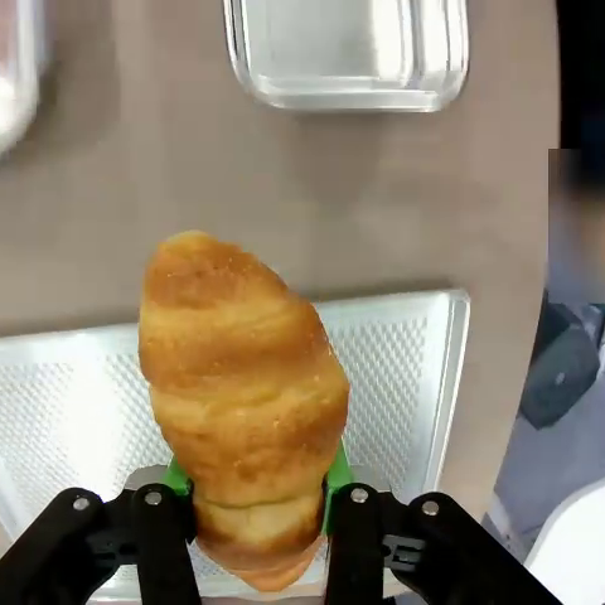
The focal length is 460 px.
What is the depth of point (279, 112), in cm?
25.5
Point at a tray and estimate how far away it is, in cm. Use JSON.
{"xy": [310, 56], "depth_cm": 24.2}
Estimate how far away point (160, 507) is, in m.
0.096
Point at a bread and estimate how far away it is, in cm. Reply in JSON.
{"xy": [248, 385], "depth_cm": 9.7}
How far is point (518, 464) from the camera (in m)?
1.675
